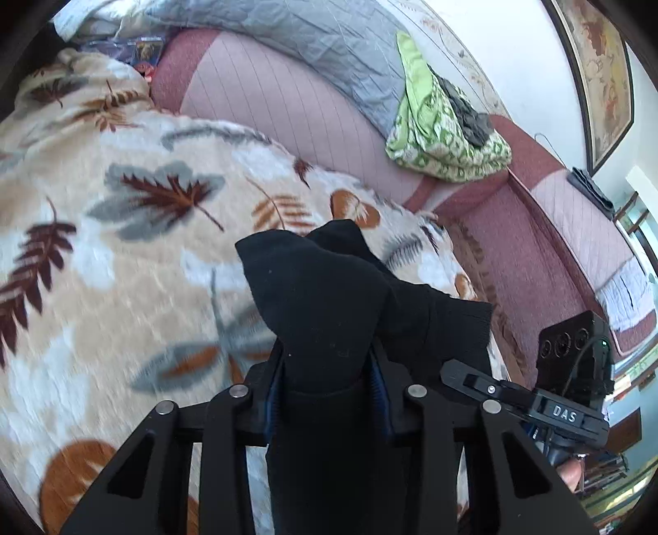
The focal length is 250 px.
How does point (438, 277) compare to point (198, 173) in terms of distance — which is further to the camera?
point (438, 277)

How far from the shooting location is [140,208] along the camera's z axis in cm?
18.6

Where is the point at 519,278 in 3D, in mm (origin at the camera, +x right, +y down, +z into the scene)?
(574, 8, 597)

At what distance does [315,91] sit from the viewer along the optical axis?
40.5 cm

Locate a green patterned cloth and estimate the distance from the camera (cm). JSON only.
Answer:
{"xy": [435, 136], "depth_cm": 43.5}

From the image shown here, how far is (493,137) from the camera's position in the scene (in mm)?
527

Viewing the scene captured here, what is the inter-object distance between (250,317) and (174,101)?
434mm

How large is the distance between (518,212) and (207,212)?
0.855 m

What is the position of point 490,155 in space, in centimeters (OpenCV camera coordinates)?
(45.5, -33.7, 54.2)

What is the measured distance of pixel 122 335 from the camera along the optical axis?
0.420 feet

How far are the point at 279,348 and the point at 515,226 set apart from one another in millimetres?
840

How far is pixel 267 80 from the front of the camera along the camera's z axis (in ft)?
1.171

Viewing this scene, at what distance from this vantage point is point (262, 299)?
0.109 meters

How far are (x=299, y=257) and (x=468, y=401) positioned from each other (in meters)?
0.141

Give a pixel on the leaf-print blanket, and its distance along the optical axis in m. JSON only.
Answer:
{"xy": [123, 230], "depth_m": 0.164}

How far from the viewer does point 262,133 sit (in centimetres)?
41.1

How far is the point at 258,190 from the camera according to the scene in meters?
0.311

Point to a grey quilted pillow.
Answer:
(312, 37)

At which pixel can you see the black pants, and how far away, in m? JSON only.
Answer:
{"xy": [329, 296], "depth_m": 0.106}

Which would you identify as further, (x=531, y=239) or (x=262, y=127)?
(x=531, y=239)

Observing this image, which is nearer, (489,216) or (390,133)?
(390,133)
